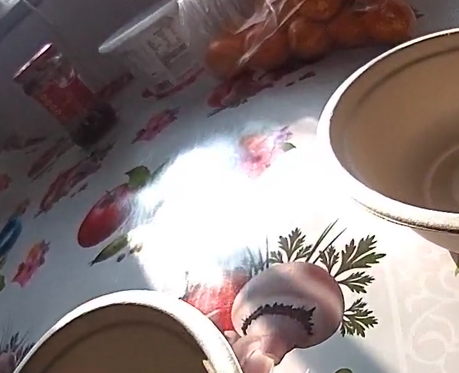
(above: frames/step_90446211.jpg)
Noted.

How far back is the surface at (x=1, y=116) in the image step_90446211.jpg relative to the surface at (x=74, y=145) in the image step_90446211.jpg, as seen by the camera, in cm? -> Roughly 12.3 cm.
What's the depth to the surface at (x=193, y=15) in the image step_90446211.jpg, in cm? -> Roughly 38.4 cm.
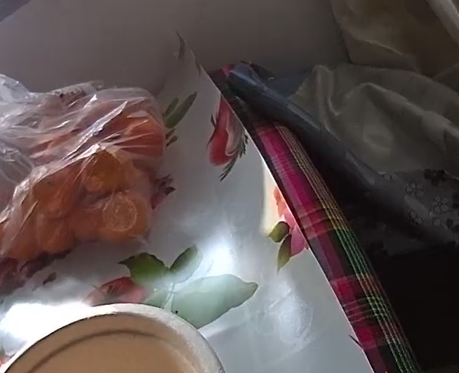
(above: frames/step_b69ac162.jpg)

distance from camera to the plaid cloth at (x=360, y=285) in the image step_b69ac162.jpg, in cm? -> Roughly 18.4 cm.
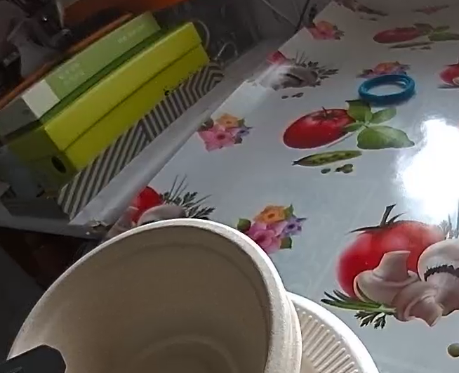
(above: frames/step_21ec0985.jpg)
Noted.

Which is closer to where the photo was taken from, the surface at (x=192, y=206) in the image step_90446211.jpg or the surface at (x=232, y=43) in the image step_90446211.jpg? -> The surface at (x=192, y=206) in the image step_90446211.jpg.
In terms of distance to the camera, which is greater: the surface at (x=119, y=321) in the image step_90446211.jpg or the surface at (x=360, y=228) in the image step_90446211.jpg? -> The surface at (x=360, y=228) in the image step_90446211.jpg.
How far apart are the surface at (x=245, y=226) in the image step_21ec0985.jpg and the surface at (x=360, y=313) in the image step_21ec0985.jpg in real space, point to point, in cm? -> Roughly 12.3 cm.
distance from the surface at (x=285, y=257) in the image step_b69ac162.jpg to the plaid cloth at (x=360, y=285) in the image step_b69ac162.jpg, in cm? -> Roughly 3.9 cm.
